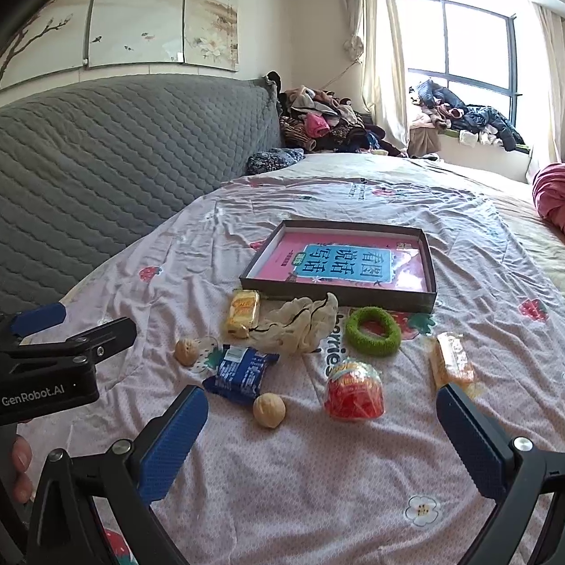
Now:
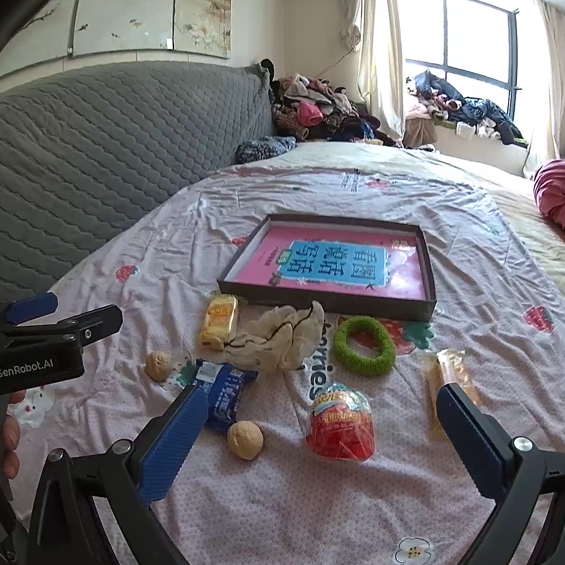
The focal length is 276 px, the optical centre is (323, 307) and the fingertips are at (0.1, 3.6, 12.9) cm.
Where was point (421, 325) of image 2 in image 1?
[424, 316]
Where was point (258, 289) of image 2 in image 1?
[277, 284]
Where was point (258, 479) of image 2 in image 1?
[281, 443]
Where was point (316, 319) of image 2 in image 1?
[331, 306]
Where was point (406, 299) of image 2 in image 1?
[410, 291]
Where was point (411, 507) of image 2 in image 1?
[418, 467]
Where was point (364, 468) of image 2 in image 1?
[375, 431]
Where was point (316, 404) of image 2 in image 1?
[332, 375]
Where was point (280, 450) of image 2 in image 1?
[300, 418]
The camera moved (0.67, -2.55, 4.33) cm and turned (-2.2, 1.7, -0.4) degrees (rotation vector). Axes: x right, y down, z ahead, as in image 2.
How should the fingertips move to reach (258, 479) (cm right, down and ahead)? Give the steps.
Match in image 1: (281, 443)
Lens distortion: too large to triangulate
Estimated depth ≈ 19.3 cm
Right of the camera ≈ -5.4 cm
Down from the camera ≈ 14.3 cm
Offset = (right, down, depth) - fingertips = (-5.4, 14.3, 19.3) - (0.1, 3.6, 12.9) = (-5.5, 10.7, 6.4) cm
Would the fingertips close on that exact spot? no
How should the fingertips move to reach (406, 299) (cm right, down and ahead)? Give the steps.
Match in image 1: (410, 291)
Lens distortion: small
Without the rotation = (410, 291) rotated by (2.2, -1.7, 0.4) degrees = (401, 281)
Shift in y = 281 - 299 = -18 px
Pixels from centre = 281 - 307 = -26 px
Depth = (focal length · move down - pixels from centre · move ahead) / shift = (276 · (-2.55) - (-26) · 4.33) / (-18) = (-703.8 - (-112.58)) / (-18) = -591.22 / (-18) = 32.8 cm
Right of the camera ≈ 10.2 cm
Down from the camera ≈ -0.9 cm
Offset = (right, down, depth) - fingertips = (10.2, -0.9, 32.8) - (0.1, 3.6, 12.9) = (10.1, -4.5, 19.9) cm
Would the fingertips close on that exact spot? no
